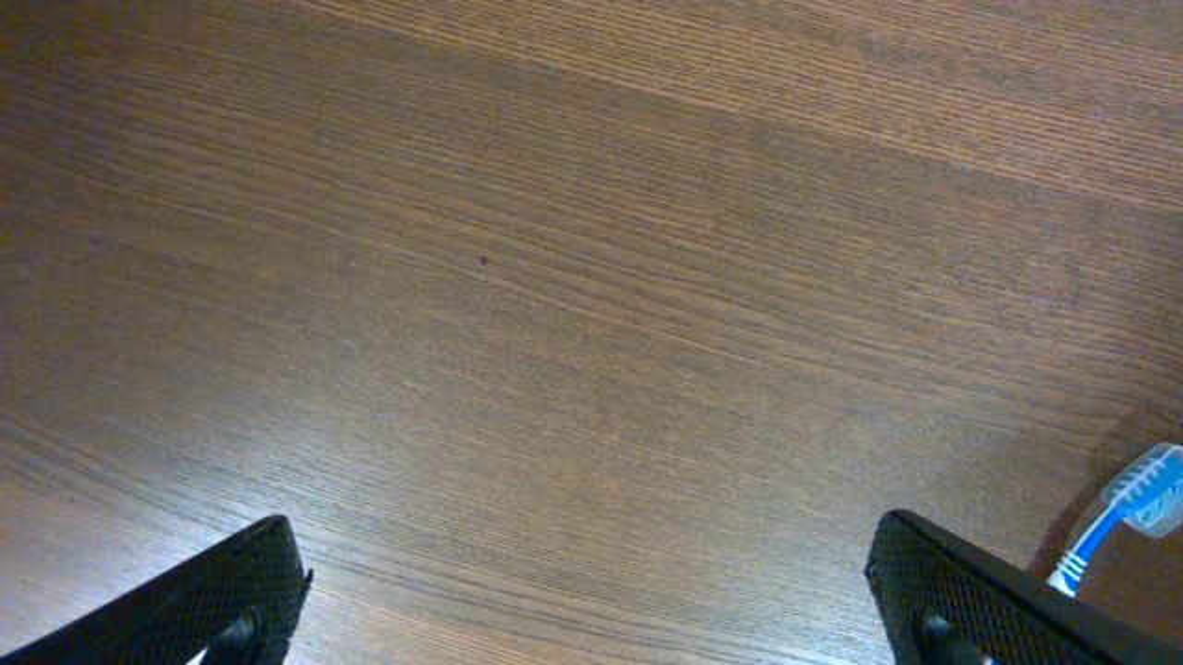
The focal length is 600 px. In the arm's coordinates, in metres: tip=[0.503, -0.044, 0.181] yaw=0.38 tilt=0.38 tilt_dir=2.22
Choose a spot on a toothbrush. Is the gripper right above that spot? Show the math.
Toothbrush: pixel (1143, 492)
Spot straight below the gripper: (634, 369)
Error right in the image: about 0.216 m
Error up in the image: about -0.045 m
Image right, in the arm's axes = (cos(yaw), sin(yaw)) = (cos(0.38), sin(0.38)) = (0.929, 0.371)
Image up, in the arm's axes = (-sin(yaw), cos(yaw)) = (-0.371, 0.929)
Move = error right * image right + error up * image up = 0.216 * (0.929, 0.371) + (-0.045) * (-0.371, 0.929) = (0.217, 0.038) m
New position = tip + move = (0.503, -0.044) + (0.217, 0.038) = (0.720, -0.006) m
Length of the move = sqrt(0.217^2 + 0.038^2) = 0.220 m
Lined up (within 0.02 m)? 0.220 >= 0.02, so no
